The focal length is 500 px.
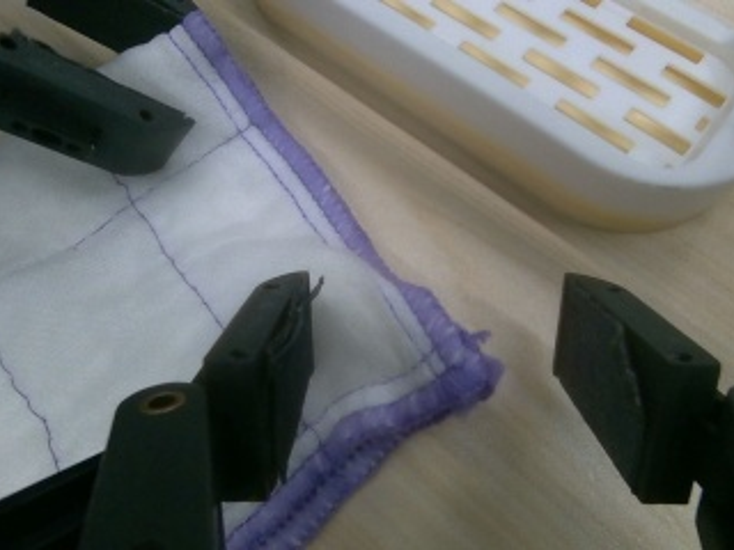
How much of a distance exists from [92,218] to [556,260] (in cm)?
12.1

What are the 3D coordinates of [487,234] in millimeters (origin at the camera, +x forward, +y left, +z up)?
(131, -32, 11)

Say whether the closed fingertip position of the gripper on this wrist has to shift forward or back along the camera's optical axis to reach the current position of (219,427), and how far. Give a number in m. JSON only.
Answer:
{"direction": "back", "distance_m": 0.044}

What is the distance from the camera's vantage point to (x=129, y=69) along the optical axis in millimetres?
133

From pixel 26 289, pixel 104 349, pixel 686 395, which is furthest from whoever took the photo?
pixel 26 289

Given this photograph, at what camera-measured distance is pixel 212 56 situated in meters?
0.137

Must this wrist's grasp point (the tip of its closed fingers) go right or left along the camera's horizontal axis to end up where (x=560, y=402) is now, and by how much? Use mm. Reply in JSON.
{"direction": "right", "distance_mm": 32}

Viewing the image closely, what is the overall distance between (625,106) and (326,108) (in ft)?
0.269

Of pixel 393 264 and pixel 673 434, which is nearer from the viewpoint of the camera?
pixel 673 434

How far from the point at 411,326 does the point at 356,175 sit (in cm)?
5.0

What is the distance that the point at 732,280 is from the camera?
12.2 cm

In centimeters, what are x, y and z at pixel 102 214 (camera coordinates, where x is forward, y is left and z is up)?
(13.2, 6.9, 1.6)

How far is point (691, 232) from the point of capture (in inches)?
4.99

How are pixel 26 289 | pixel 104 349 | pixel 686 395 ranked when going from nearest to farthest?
pixel 686 395
pixel 104 349
pixel 26 289

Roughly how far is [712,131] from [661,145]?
0.011 m

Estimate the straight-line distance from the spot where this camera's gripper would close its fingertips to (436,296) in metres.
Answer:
0.016

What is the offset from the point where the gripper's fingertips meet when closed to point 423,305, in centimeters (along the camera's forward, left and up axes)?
(0.2, 0.1, -0.1)

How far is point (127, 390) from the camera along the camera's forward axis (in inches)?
3.90

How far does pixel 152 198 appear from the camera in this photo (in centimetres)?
13.3

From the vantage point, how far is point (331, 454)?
11.1cm

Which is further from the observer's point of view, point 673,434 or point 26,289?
point 26,289

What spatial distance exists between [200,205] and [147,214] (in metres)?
0.014

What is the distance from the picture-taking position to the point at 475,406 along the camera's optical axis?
0.386ft

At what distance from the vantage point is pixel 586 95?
0.128m

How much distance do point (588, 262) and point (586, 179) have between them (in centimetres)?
2.4

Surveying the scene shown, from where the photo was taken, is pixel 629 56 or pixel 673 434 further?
pixel 629 56

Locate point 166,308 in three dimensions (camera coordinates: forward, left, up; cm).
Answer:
(10.3, 4.1, -0.7)
